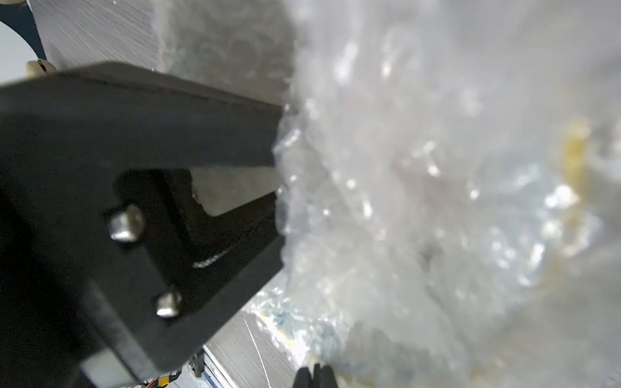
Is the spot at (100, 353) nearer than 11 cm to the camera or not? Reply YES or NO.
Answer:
YES.
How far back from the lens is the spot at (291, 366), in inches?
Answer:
9.2 in.
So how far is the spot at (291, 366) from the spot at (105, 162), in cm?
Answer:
22.4 cm.
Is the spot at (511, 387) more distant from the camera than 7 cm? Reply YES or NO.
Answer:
YES.
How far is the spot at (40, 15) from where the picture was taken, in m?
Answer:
0.349 m.
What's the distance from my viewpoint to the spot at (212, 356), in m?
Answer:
0.362 m.
